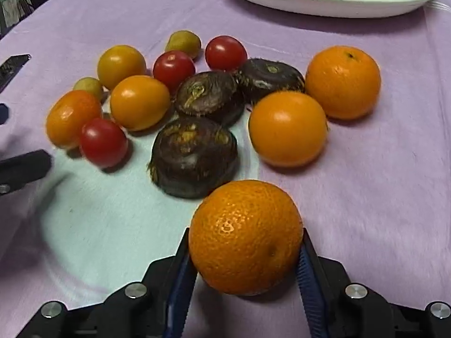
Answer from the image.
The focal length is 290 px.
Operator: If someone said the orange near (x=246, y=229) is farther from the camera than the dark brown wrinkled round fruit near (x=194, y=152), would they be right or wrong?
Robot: wrong
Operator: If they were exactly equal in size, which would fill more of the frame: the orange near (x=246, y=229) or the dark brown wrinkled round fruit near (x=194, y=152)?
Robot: the orange
